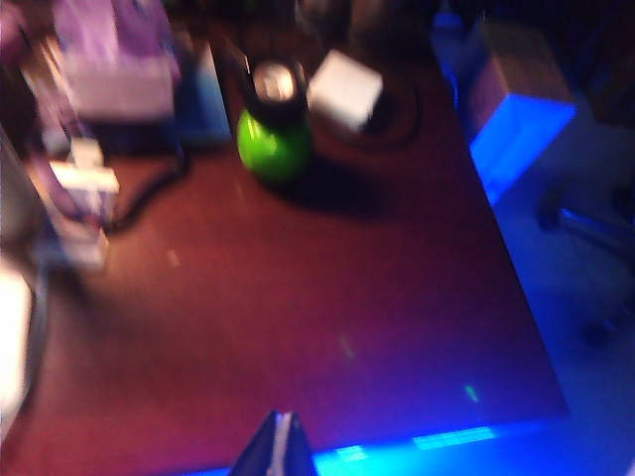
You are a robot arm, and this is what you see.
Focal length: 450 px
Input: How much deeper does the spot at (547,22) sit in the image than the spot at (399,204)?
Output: 142.8 centimeters.
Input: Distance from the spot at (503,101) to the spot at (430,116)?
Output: 11.3 centimeters.
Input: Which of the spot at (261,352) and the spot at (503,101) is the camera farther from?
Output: The spot at (503,101).
